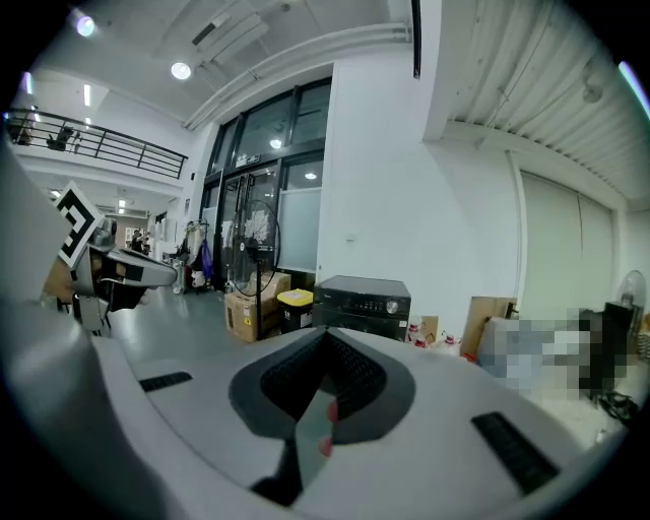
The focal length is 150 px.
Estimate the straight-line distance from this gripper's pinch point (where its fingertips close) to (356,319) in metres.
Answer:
0.846

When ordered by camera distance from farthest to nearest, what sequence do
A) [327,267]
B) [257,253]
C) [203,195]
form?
1. [203,195]
2. [327,267]
3. [257,253]

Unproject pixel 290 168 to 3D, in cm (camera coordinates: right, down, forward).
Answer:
(-65.8, -149.6, 247.1)

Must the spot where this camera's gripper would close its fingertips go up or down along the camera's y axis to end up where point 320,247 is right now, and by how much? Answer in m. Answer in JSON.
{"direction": "up", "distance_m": 0.118}

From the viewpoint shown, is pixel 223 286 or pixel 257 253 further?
pixel 223 286

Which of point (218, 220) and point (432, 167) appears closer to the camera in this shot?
point (432, 167)

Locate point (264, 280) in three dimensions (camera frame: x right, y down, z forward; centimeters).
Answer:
(-83.3, 36.7, 190.5)

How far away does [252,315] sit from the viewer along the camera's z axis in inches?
56.67

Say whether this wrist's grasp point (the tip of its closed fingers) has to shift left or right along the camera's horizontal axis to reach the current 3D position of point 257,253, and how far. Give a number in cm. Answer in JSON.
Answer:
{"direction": "left", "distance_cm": 57.6}

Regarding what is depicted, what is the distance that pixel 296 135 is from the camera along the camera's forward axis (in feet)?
8.118

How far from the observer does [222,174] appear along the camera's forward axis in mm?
2964

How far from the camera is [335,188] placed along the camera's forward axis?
1.726 m

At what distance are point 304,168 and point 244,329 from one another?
2.507 m

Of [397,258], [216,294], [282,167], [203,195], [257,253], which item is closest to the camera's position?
[257,253]

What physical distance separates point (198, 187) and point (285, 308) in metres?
4.261

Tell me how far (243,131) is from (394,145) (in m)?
3.935

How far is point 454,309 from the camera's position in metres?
1.263

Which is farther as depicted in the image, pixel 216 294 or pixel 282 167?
pixel 216 294

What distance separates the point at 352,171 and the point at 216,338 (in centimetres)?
249.8

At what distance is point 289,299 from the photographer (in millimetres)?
1535

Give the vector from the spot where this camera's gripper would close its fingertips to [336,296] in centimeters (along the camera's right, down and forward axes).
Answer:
(5.8, 20.9, 80.2)

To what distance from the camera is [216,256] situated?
303.9 cm

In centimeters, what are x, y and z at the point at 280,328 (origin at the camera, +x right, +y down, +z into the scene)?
(-63.2, 101.1, 187.5)

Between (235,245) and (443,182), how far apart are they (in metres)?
3.409

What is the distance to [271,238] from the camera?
95.59 inches

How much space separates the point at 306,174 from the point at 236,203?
1561 millimetres

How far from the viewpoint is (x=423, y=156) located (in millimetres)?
1362
